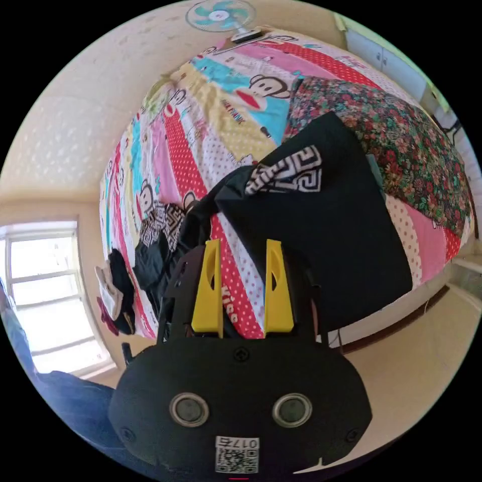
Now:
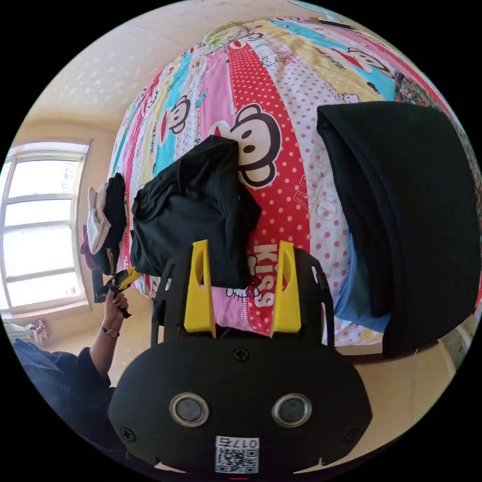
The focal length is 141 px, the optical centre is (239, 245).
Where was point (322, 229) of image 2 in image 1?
[245, 271]
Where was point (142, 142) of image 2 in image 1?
[126, 222]
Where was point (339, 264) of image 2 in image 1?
[261, 288]
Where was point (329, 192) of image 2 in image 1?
[243, 249]
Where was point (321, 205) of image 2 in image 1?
[241, 258]
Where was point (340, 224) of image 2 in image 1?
[254, 266]
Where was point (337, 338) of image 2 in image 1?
hidden
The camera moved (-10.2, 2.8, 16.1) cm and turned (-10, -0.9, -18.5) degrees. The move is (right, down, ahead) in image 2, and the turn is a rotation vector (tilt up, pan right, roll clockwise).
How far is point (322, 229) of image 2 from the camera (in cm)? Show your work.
In image 1: (245, 271)
Lens distortion: too large to triangulate
Depth ~ 16.8 cm
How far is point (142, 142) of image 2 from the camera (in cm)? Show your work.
In image 1: (126, 222)
Lens distortion: too large to triangulate
Depth ~ 41.0 cm
